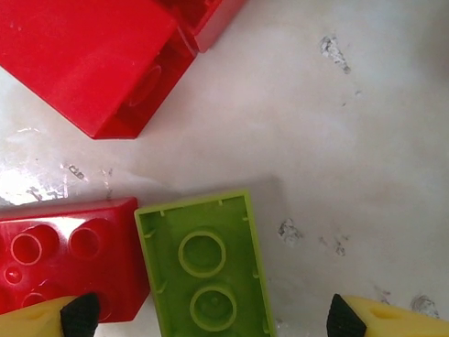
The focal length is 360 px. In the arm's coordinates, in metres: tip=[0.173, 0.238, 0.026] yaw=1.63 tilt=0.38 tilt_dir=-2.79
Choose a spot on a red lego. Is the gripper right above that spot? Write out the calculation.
Red lego: pixel (100, 32)
Where the gripper would land: (213, 299)
Error right in the picture ≈ -0.022 m
Error up in the picture ≈ 0.068 m
Picture right, in the arm's axes = (cos(yaw), sin(yaw)) = (cos(1.63), sin(1.63)) = (-0.059, 0.998)
Picture up, in the arm's axes = (-sin(yaw), cos(yaw)) = (-0.998, -0.059)
Move = error right × picture right + error up × picture up = -0.022 × (-0.059, 0.998) + 0.068 × (-0.998, -0.059) = (-0.067, -0.026) m
Goal = tip + move = (0.173, 0.238) + (-0.067, -0.026) = (0.106, 0.212) m
Length of the move = √((-0.067)² + (-0.026)²) = 0.072 m
Lined up (within 0.02 m)? 0.072 ≥ 0.02, so no
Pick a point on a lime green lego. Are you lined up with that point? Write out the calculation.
Lime green lego: pixel (200, 243)
Where the gripper would land: (213, 299)
Error right in the picture ≈ -0.004 m
Error up in the picture ≈ 0.016 m
Picture right, in the arm's axes = (cos(yaw), sin(yaw)) = (cos(1.63), sin(1.63)) = (-0.059, 0.998)
Picture up, in the arm's axes = (-sin(yaw), cos(yaw)) = (-0.998, -0.059)
Move = error right × picture right + error up × picture up = -0.004 × (-0.059, 0.998) + 0.016 × (-0.998, -0.059) = (-0.016, -0.005) m
Goal = tip + move = (0.173, 0.238) + (-0.016, -0.005) = (0.157, 0.233) m
Length of the move = √((-0.016)² + (-0.005)²) = 0.017 m
Lined up (within 0.02 m)? 0.017 < 0.02, so yes
